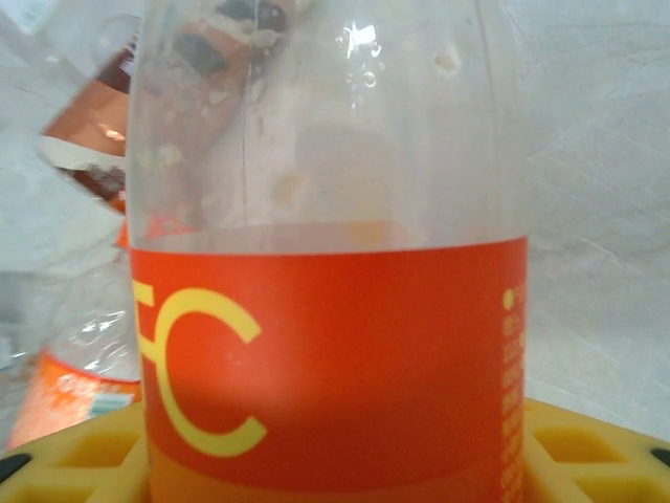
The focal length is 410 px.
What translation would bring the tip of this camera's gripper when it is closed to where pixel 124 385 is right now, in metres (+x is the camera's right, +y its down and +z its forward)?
(-0.090, 0.022, 0.083)

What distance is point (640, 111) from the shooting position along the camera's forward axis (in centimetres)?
16.9

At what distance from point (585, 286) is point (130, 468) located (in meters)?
0.170

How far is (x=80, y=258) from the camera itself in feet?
0.841

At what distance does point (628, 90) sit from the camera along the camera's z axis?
172 millimetres

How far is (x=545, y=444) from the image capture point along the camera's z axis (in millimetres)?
64

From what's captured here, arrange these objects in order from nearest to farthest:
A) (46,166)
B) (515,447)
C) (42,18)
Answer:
1. (515,447)
2. (42,18)
3. (46,166)

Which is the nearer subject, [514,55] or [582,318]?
[582,318]

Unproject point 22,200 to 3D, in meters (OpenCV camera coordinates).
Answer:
(-0.214, -0.036, 0.283)

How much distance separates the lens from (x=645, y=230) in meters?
0.161

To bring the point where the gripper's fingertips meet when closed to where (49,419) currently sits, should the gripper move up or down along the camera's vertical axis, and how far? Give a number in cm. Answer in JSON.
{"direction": "down", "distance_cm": 3.3}

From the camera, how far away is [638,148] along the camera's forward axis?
0.547ft

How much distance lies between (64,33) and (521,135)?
0.803ft

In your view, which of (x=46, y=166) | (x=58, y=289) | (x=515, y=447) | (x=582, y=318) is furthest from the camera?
(x=46, y=166)

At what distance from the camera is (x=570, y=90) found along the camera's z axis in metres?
0.179

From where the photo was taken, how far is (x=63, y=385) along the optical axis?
0.552ft

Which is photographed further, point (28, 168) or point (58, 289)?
point (28, 168)

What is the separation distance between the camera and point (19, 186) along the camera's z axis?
287mm

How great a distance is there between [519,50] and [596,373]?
0.144m

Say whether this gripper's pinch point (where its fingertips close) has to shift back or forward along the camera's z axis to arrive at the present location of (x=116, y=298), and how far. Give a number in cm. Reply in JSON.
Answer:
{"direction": "forward", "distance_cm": 9.2}

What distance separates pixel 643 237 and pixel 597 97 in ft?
0.206

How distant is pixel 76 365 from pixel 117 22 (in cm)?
18.0

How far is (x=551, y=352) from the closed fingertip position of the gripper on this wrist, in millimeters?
113

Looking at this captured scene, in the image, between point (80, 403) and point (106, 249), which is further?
point (106, 249)

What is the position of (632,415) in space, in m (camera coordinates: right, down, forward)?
(0.113, 0.061, 0.152)

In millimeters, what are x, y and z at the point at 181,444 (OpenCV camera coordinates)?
(-19, 25, 52)

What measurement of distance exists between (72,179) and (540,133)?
212mm
